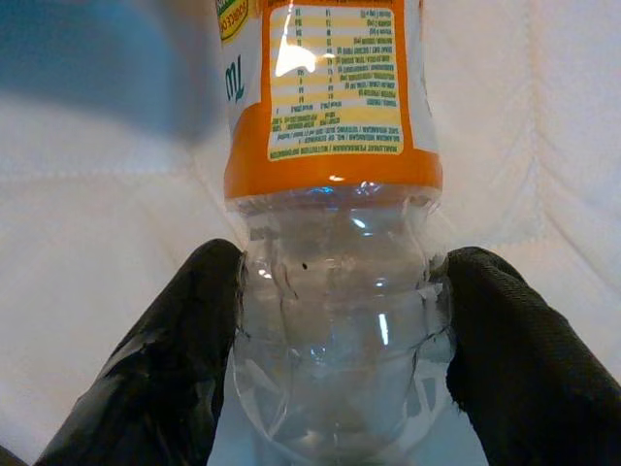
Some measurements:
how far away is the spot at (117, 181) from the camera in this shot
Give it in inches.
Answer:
Around 4.7 inches.
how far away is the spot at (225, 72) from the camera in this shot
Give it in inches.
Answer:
Around 3.4 inches.
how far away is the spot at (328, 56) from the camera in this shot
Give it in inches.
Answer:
Around 3.0 inches.
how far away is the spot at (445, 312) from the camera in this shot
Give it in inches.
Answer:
Around 3.4 inches.
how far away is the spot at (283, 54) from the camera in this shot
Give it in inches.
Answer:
Around 3.1 inches.
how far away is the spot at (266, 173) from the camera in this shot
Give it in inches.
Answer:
Around 3.0 inches.
